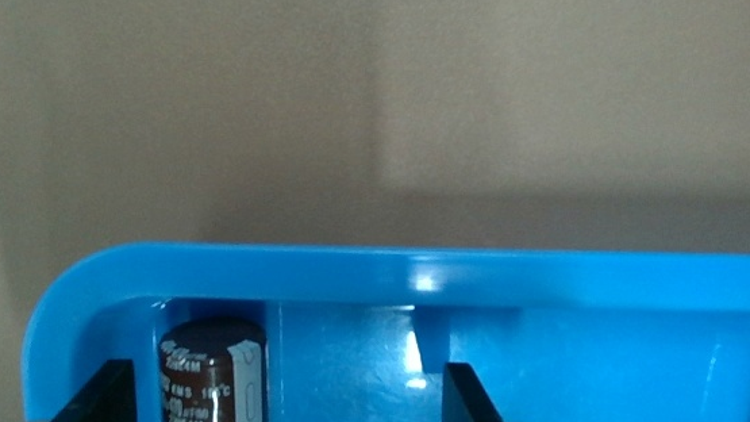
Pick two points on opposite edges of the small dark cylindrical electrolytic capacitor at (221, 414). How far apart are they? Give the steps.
Physical size ≈ 2.7 cm
Edges: (163, 416), (267, 413)
Apparent size = sqrt((267 - 163)^2 + (416 - 413)^2) = 104 px
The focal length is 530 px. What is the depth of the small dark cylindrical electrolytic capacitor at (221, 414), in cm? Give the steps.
Depth = focal length * physical size / apparent size = 530 * 2.7 / 104 = 13.8 cm
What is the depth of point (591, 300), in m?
0.12
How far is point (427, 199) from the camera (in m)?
0.15
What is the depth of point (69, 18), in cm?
14.9
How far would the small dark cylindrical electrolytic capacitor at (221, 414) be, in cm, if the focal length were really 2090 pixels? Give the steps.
Depth = focal length * physical size / apparent size = 2090 * 2.7 / 104 = 54.3 cm
